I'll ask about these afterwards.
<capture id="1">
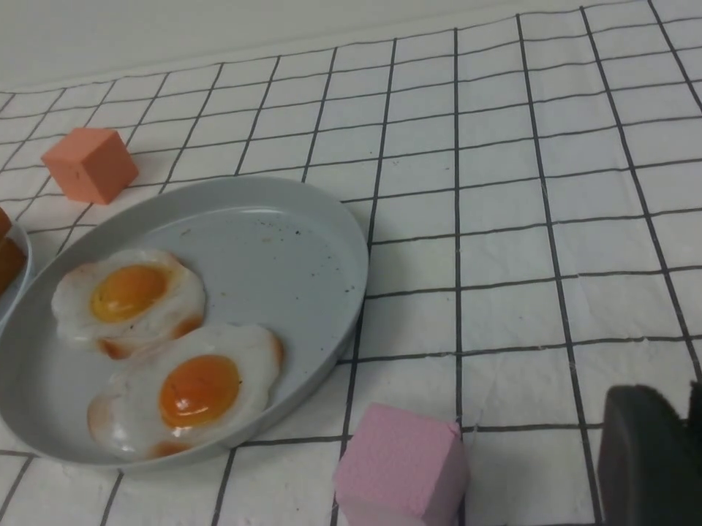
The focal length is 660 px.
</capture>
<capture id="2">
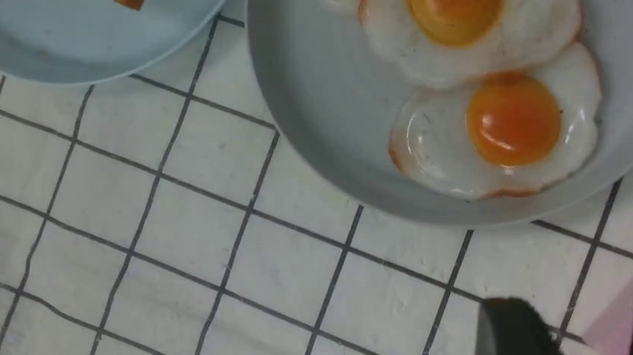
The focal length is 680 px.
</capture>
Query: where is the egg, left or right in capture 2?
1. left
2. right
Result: 2.
